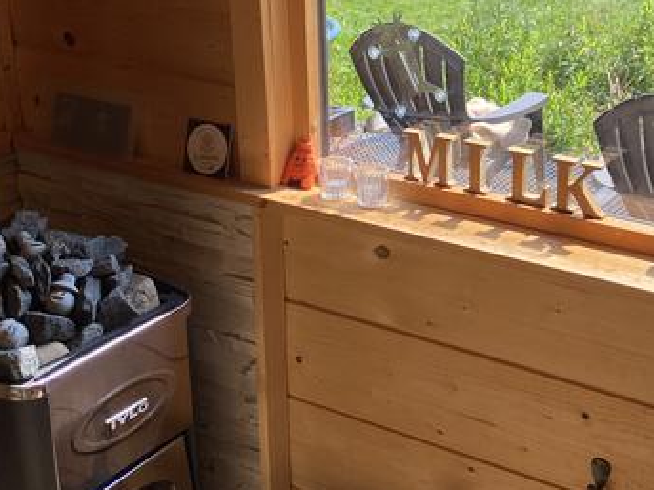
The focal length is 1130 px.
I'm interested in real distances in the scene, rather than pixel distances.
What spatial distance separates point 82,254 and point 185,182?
24 cm

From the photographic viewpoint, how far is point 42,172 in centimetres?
233

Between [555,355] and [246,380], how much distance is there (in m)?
0.66

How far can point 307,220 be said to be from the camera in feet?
6.45

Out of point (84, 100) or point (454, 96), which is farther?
point (84, 100)

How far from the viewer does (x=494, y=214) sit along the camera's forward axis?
187cm

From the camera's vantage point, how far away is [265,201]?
200cm

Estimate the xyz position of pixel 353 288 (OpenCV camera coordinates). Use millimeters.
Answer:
(48, 75, 1963)

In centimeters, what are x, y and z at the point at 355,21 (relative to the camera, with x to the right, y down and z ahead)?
(5, -39, 197)

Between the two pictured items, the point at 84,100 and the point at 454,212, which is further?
the point at 84,100

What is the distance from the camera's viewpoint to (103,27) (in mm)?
2180

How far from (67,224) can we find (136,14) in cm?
47

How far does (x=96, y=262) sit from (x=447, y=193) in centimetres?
60

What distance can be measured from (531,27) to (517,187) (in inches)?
10.3

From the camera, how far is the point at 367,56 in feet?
6.50

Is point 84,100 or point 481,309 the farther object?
point 84,100

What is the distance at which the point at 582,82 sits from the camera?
1.75 metres

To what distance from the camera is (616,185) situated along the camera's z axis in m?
1.75

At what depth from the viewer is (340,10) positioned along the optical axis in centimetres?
197

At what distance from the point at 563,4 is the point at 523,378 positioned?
60 centimetres

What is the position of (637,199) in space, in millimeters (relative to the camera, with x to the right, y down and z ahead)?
(489, -71, 1737)
